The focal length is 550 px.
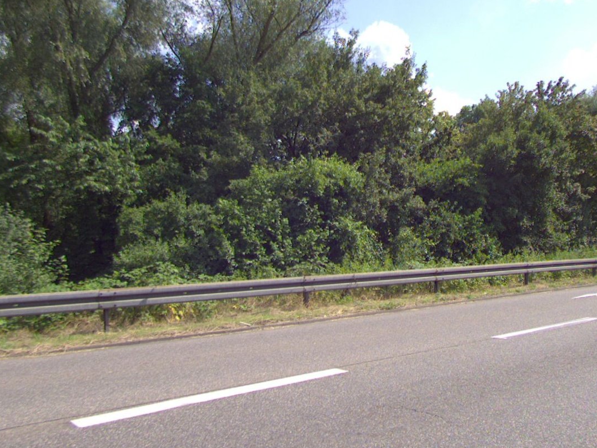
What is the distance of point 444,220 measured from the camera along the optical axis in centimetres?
1903

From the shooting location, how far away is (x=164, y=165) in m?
21.6

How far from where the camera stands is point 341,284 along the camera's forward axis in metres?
11.7

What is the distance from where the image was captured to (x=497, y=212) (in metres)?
21.0

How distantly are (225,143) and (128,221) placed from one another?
16.8ft

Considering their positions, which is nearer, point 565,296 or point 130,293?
point 130,293

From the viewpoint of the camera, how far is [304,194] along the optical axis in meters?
16.9

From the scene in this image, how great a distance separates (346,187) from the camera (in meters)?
17.0

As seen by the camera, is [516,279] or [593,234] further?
[593,234]

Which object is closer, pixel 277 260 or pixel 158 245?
pixel 277 260

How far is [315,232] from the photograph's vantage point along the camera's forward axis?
1595 cm

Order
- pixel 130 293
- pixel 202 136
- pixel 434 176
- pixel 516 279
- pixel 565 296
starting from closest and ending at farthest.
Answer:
pixel 130 293 < pixel 565 296 < pixel 516 279 < pixel 434 176 < pixel 202 136

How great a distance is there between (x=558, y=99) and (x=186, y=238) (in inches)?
741

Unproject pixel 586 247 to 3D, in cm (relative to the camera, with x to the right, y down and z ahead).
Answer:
(1207, 95, 2265)

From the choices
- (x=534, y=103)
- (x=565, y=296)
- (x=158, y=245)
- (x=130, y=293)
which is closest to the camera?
(x=130, y=293)

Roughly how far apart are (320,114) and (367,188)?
6363 mm

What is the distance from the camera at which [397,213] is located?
18698 mm

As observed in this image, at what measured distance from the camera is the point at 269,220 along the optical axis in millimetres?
15656

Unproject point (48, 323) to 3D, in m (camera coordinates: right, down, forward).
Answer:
(-4.16, 1.60, 9.34)

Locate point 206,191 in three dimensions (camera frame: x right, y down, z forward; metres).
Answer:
(-3.14, -1.08, 19.02)

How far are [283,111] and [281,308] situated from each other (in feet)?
37.2

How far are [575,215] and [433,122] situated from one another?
410 inches

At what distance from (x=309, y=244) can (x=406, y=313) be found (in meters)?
4.96
